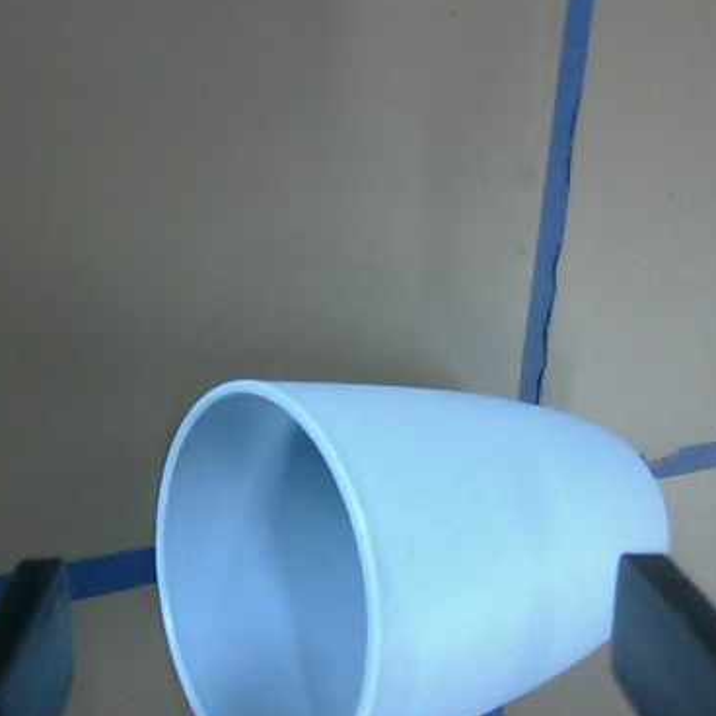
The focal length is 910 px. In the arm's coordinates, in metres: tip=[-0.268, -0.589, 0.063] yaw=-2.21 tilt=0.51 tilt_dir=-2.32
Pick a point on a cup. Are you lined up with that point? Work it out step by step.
Cup: pixel (386, 559)
Spot straight below the gripper: (340, 581)
Error right in the image ≈ 0.005 m
Error up in the image ≈ 0.007 m
Image right, in the arm's axes = (cos(yaw), sin(yaw)) = (cos(-2.21), sin(-2.21)) = (-0.597, -0.803)
Image up, in the arm's axes = (-sin(yaw), cos(yaw)) = (0.803, -0.597)
Move = error right * image right + error up * image up = 0.005 * (-0.597, -0.803) + 0.007 * (0.803, -0.597) = (0.003, -0.008) m
Target = tip + move = (-0.268, -0.589) + (0.003, -0.008) = (-0.265, -0.597) m
Length of the move = sqrt(0.003^2 + (-0.008)^2) = 0.009 m
Lined up (within 0.02 m)? 0.009 < 0.02, so yes
